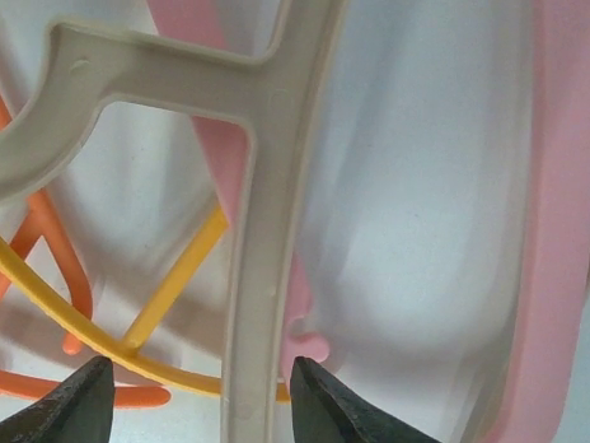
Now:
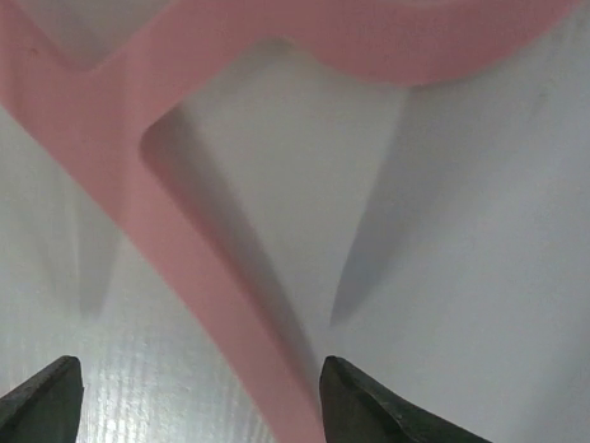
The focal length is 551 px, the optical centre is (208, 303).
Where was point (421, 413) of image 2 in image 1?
on the gripper
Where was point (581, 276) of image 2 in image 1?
out of view
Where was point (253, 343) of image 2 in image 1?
out of view
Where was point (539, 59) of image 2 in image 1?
out of view
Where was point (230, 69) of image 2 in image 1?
out of view
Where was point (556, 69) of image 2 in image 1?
out of view
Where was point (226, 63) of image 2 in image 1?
out of view
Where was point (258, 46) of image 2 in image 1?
out of view
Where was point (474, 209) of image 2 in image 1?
out of view
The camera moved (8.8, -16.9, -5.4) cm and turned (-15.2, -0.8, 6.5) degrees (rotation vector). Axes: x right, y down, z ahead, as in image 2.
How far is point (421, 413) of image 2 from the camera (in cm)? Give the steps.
Match in image 1: it moves with the camera, so can't triangulate
Estimated depth ≈ 10.3 cm
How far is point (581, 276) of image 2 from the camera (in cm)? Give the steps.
Match in image 1: out of view, so can't triangulate
Estimated depth ≈ 14.8 cm
